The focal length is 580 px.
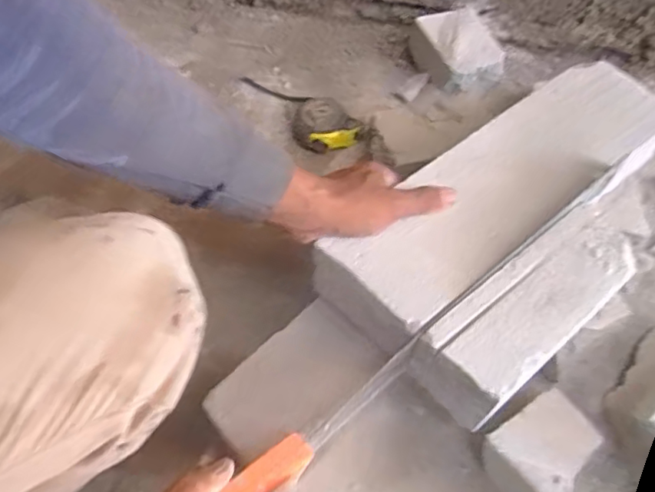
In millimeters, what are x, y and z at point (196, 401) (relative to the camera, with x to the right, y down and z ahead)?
(-139, 165, 612)

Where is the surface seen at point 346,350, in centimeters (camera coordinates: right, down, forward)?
(1.9, 10.2, 56.3)

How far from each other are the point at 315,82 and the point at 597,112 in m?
0.402

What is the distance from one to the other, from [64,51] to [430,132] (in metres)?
0.508

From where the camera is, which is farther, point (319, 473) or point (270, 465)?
point (319, 473)

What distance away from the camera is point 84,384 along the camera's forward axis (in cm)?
31.6

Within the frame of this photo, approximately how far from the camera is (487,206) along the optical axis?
535 millimetres

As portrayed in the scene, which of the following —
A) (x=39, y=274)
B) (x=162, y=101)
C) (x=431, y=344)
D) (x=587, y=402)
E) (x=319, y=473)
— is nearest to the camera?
(x=39, y=274)

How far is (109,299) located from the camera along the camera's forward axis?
32.4cm

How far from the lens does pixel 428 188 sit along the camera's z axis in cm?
52.8

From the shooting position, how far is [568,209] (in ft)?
1.757

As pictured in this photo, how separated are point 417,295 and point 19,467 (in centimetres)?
30.2

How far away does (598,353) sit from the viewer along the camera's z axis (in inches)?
26.00

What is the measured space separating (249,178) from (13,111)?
0.514 feet

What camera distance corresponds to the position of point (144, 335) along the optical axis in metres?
0.337

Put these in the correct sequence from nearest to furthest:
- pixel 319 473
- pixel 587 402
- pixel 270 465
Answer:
pixel 270 465, pixel 319 473, pixel 587 402

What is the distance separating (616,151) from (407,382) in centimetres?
31.8

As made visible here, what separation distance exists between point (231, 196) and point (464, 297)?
209mm

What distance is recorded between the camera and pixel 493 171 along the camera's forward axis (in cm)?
56.2

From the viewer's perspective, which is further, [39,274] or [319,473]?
[319,473]

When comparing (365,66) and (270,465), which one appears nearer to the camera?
(270,465)

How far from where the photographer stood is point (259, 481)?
0.395 metres

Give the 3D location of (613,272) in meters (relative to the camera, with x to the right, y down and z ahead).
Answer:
(0.253, 0.023, 0.508)
